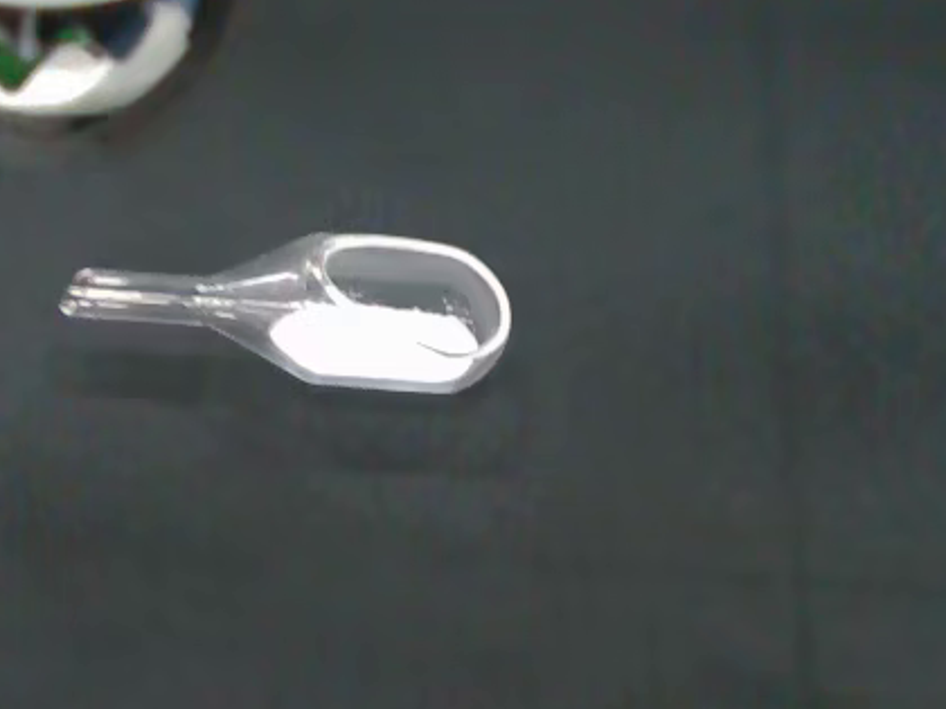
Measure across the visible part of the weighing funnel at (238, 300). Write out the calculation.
Real span: about 11.0 cm
Opposite edges: (70, 285), (510, 325)
Span in the image = sqrt((510 - 70)^2 + (325 - 285)^2) = 442 px
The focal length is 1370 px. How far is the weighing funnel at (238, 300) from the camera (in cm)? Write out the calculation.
Distance from the camera = focal length * real span / span in the image = 1370 * 11.0 / 442 = 34.1 cm
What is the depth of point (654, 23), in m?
0.39
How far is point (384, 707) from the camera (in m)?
0.29
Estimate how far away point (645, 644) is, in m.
0.29
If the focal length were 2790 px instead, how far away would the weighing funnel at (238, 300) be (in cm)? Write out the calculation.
Distance from the camera = focal length * real span / span in the image = 2790 * 11.0 / 442 = 69.4 cm
